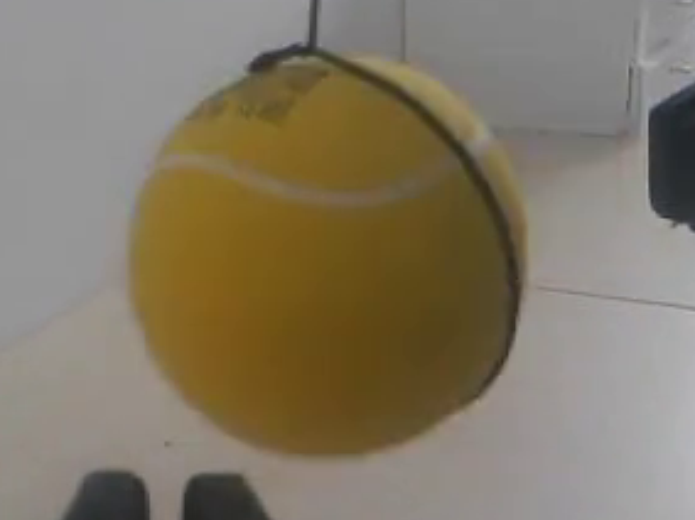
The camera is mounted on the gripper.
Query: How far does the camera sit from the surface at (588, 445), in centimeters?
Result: 62.9 centimeters
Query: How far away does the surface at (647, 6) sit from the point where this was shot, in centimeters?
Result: 119.2 centimeters
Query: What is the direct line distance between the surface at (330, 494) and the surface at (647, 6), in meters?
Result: 0.755 meters
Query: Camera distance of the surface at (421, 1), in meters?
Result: 1.242 meters
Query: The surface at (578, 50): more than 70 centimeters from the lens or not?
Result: yes
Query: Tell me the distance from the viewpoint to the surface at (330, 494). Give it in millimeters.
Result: 587 millimeters
